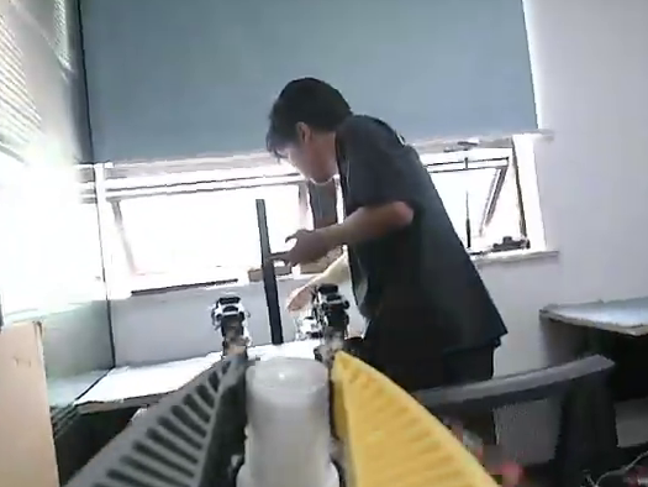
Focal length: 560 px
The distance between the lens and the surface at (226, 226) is 2.13 m.
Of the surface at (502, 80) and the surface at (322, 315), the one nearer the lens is the surface at (322, 315).
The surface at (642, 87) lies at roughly 2.15 m from the camera.
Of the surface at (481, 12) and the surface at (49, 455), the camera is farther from the surface at (481, 12).
